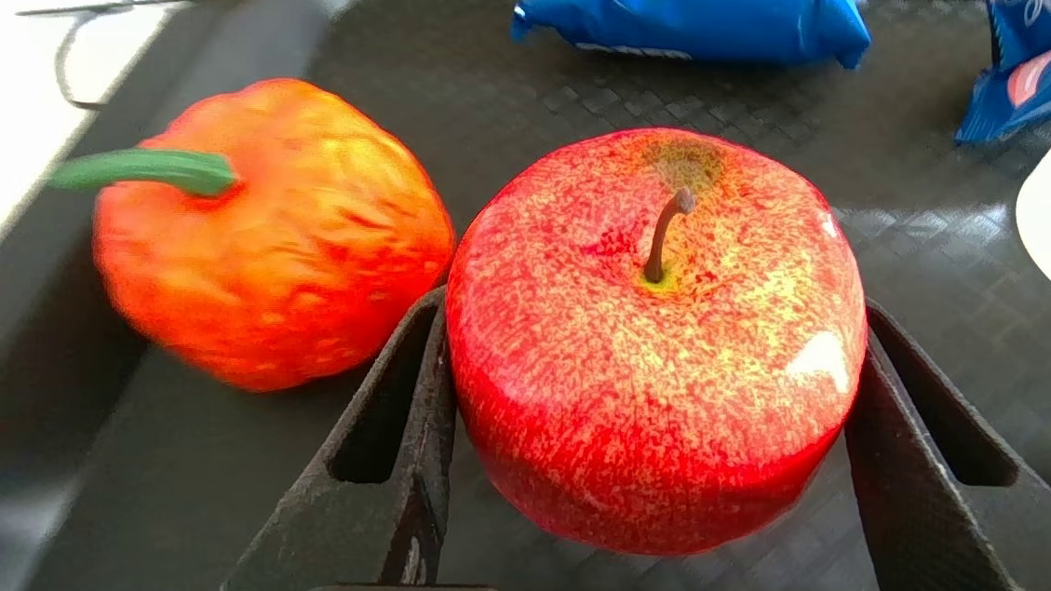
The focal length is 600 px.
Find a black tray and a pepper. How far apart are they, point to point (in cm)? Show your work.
Black tray: pixel (185, 506), depth ≈ 16.8 cm
Pepper: pixel (268, 233), depth ≈ 13.4 cm
Difference across the image ≈ 8.3 cm
Depth difference = 16.8 − 13.4 = 3.4 cm
Total distance = √(difference across the image² + depth difference²) = √(8.3² + 3.4²) = 9.0 cm
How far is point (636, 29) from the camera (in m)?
0.20
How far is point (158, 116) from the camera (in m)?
0.21
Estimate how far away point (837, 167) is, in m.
0.20
